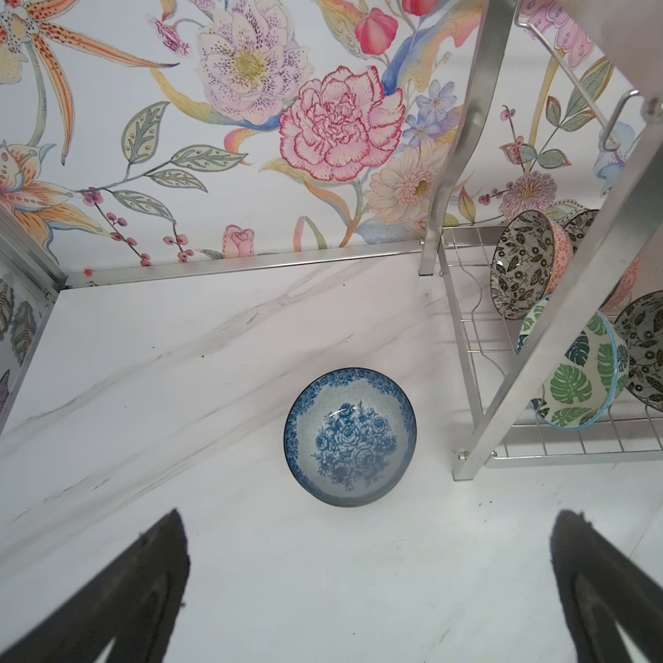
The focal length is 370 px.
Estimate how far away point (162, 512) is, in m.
0.360
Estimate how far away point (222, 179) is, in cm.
48.1
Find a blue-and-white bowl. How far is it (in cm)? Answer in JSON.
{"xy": [350, 437], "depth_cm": 37.1}
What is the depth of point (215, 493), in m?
0.369
